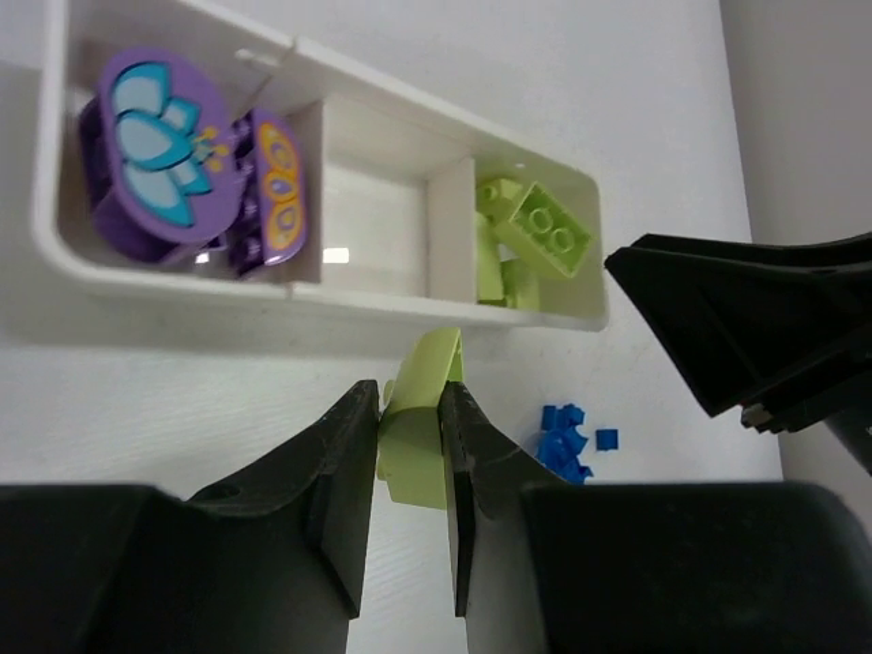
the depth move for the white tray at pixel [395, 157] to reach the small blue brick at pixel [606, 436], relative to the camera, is farther
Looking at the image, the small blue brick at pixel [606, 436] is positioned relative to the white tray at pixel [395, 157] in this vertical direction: down.
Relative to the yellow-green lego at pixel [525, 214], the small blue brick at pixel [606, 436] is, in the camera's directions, 7.9 cm to the right, 14.1 cm down and 11.1 cm forward.
